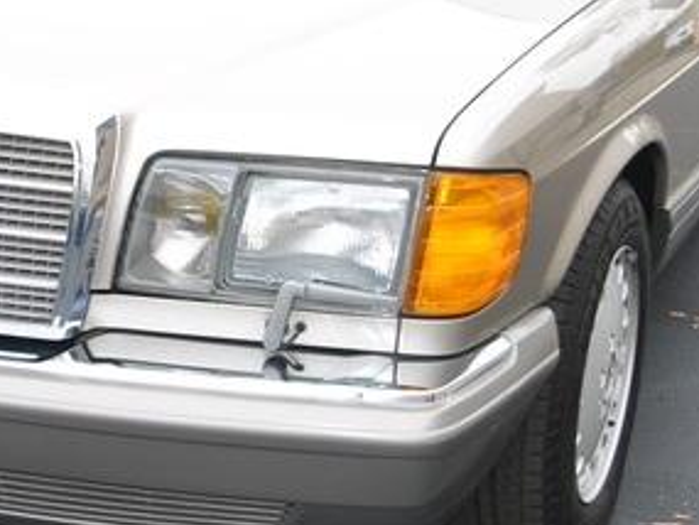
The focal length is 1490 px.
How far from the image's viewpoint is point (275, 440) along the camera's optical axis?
2293mm

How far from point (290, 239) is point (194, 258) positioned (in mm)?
158

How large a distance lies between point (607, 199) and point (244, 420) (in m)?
1.06

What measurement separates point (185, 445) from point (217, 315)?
8.7 inches

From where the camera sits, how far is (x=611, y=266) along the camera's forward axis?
10.1 feet

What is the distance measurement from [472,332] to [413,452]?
0.83 feet

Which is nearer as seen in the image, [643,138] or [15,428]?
[15,428]

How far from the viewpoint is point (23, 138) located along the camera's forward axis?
7.72 feet

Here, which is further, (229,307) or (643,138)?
(643,138)

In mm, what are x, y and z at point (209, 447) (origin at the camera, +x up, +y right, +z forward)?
(-284, -215, 2310)

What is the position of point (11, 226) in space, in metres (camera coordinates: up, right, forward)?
(0.06, -0.55, 2.40)

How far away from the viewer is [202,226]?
7.88ft

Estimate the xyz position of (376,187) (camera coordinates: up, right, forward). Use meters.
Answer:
(0.12, 0.04, 2.39)

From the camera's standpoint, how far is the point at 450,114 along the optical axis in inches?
95.0

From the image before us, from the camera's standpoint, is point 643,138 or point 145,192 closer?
point 145,192

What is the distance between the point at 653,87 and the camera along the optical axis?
3.31 metres

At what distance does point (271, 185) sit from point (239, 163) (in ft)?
0.21

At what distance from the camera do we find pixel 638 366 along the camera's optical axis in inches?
137

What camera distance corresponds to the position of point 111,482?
2386 millimetres

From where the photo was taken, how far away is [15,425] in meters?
2.35

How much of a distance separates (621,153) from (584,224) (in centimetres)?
24
